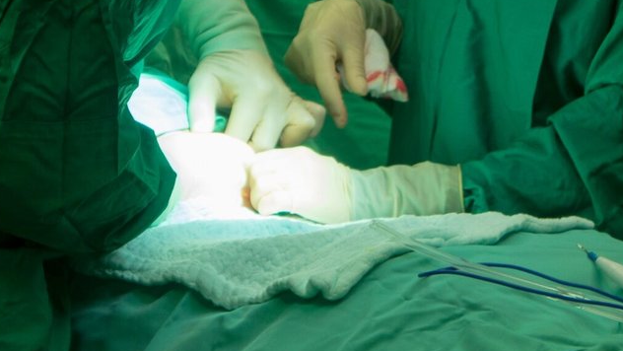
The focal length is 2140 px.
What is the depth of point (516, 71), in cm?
214.4
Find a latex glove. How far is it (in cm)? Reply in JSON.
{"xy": [348, 187], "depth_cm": 196.3}
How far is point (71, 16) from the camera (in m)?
1.514
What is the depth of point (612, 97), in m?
2.006
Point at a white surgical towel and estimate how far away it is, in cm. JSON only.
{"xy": [289, 248], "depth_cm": 172.9}
